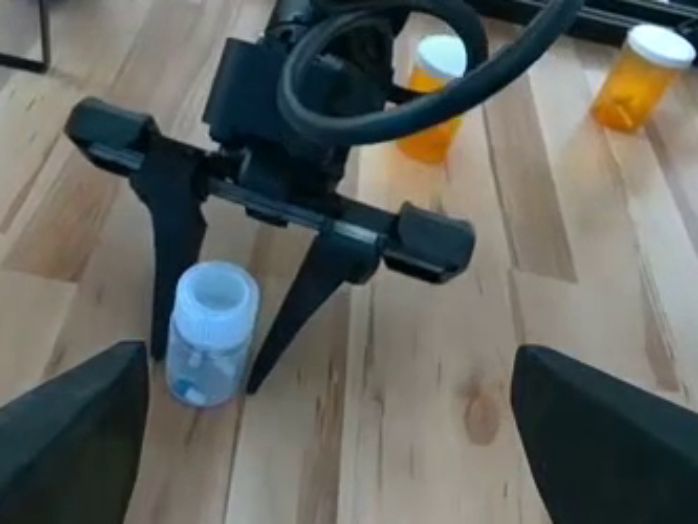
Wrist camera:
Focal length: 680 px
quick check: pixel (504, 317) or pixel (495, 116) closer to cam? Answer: Pixel (504, 317).
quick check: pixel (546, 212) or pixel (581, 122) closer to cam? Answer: Pixel (546, 212).
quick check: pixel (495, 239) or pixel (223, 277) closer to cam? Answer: Pixel (223, 277).
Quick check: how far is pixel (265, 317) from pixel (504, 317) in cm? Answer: 13.2 centimeters.
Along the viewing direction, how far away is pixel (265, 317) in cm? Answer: 33.7 centimeters.
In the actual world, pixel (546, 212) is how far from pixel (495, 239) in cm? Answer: 5.1 centimeters.
